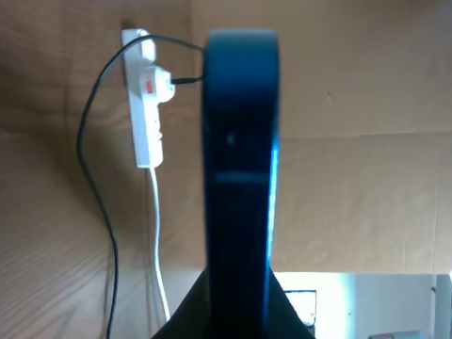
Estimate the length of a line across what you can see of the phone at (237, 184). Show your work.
True span ≈ 1.2 cm
Edge pixels: (204, 184), (273, 184)
Apparent span = 273 - 204 = 69 px
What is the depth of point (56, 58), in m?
0.30
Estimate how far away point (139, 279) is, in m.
0.47
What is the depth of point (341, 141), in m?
0.84
